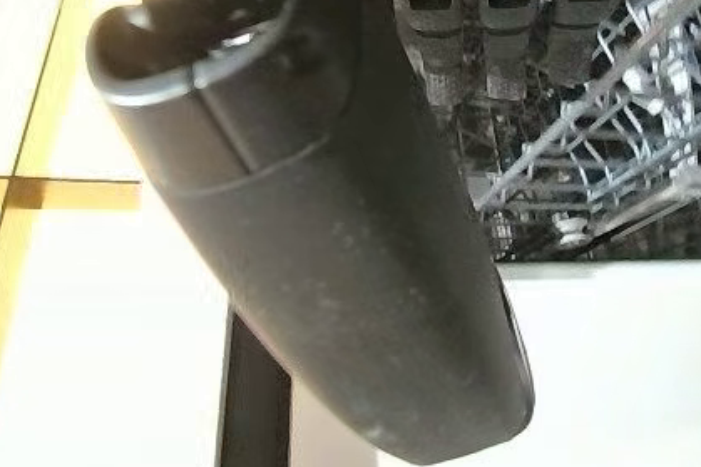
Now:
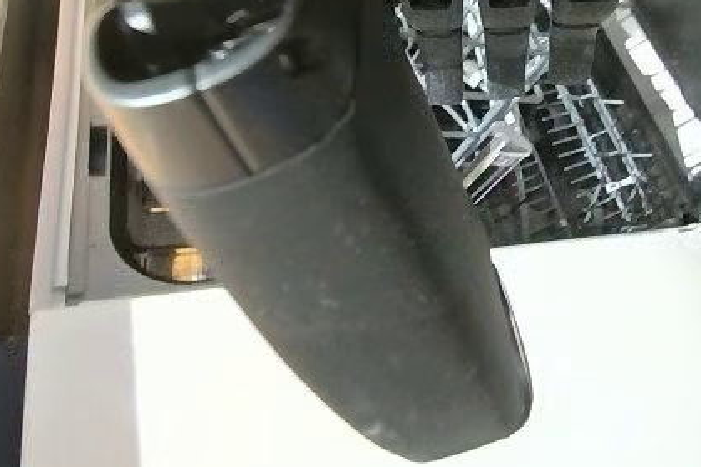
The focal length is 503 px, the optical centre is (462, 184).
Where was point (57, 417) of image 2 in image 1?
[309, 394]
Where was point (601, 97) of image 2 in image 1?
out of view
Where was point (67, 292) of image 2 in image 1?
hidden
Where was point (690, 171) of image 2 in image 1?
out of view
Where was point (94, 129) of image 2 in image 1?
hidden
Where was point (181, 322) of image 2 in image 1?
hidden
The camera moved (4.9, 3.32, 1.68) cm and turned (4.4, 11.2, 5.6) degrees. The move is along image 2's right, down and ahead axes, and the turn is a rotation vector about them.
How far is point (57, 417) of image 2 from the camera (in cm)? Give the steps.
In image 1: (309, 394)
Lens distortion: small
With the camera's turn undone = (309, 394) rotated by (-4.4, -11.2, -5.6) degrees = (211, 482)
Parallax in x = 211 - 57 = 154 px
Pixels from centre = 211 - 462 = -251 px
Depth = (focal length * move right - pixels from centre * move ahead) / parallax = (503 * 4.9 - (-251) * 1.68) / 154 = (2464.7 - (-421.68)) / 154 = 2886.38 / 154 = 18.7 cm
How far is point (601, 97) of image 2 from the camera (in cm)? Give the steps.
In image 1: out of view, so can't triangulate
Estimated depth ≈ 58.6 cm
